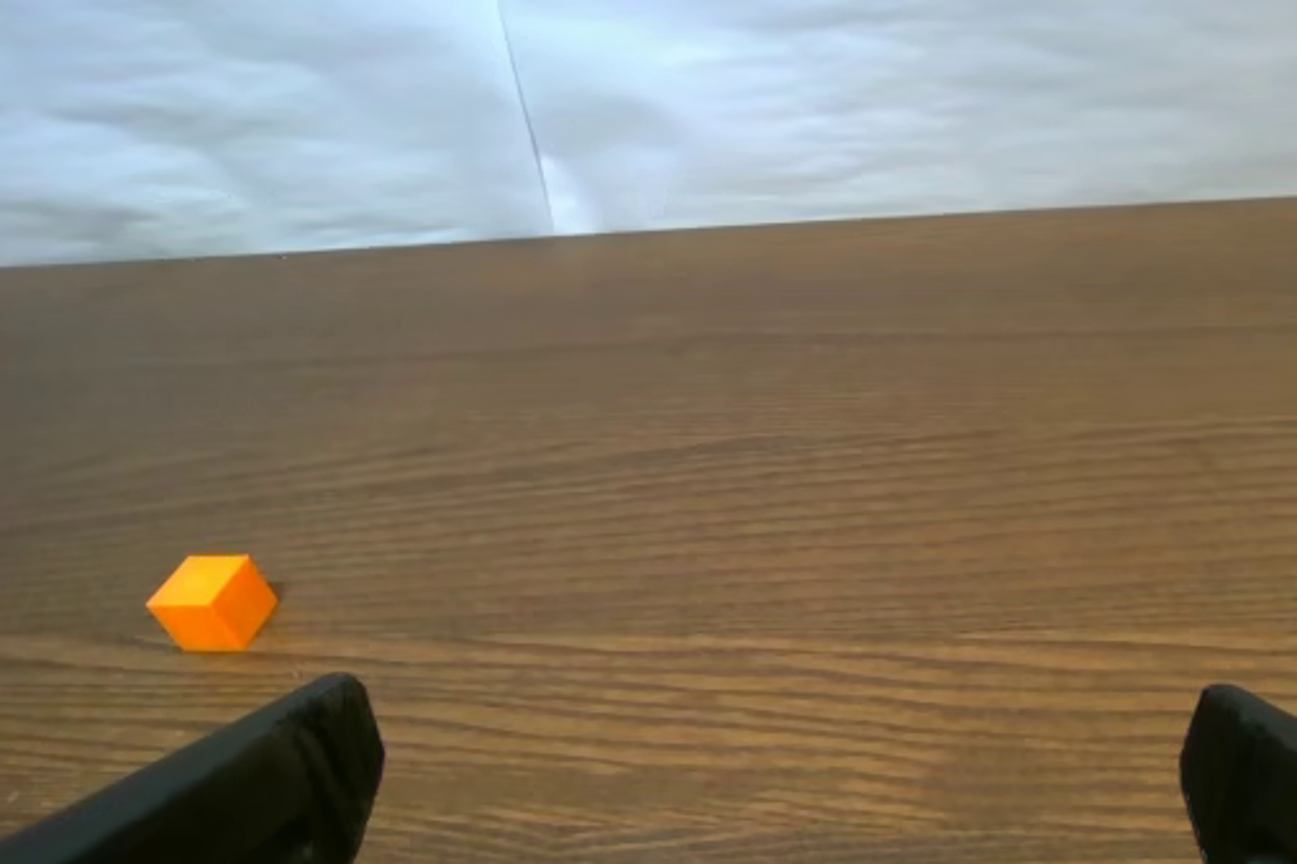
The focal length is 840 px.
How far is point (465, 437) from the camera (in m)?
0.423
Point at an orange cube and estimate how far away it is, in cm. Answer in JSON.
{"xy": [211, 603], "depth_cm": 30.7}
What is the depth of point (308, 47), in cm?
55.8
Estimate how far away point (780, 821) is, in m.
0.247
